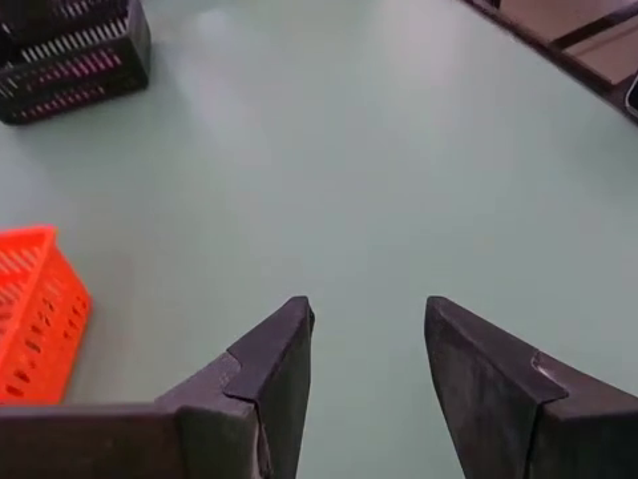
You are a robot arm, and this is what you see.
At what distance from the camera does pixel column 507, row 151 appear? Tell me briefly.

Seen from the camera, pixel column 507, row 151 lies at a depth of 26.4 centimetres.

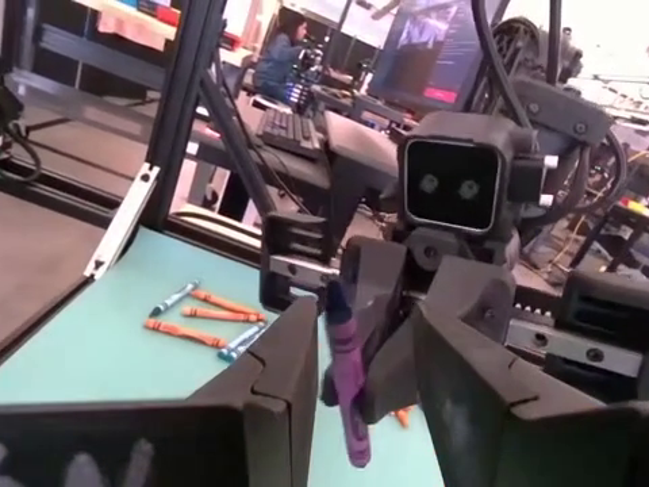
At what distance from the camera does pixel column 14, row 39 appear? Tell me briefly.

Seen from the camera, pixel column 14, row 39 lies at a depth of 269.5 centimetres.

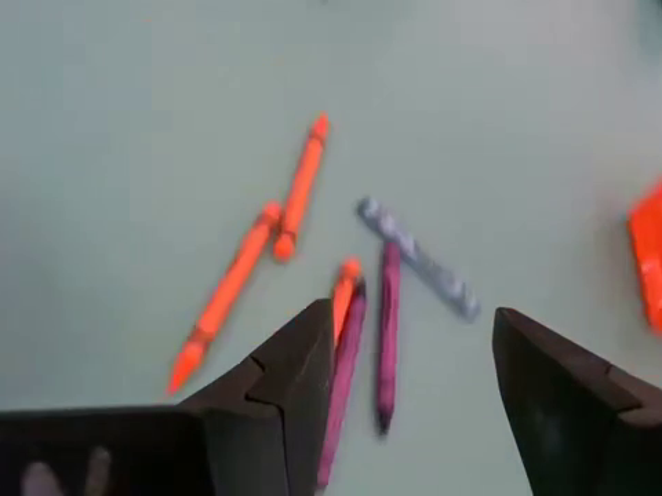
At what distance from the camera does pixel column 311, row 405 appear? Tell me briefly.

Seen from the camera, pixel column 311, row 405 lies at a depth of 8.0 centimetres.

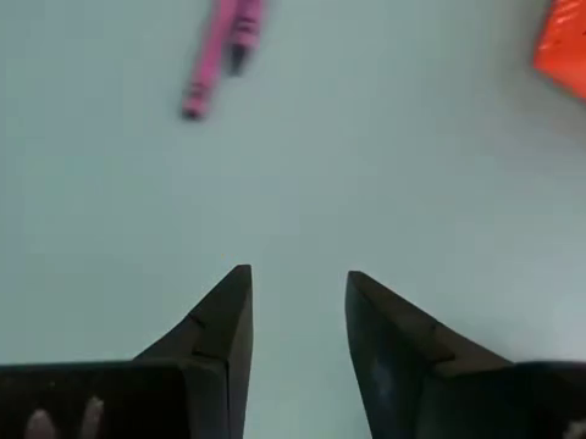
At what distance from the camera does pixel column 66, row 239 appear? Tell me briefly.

Seen from the camera, pixel column 66, row 239 lies at a depth of 15.9 centimetres.

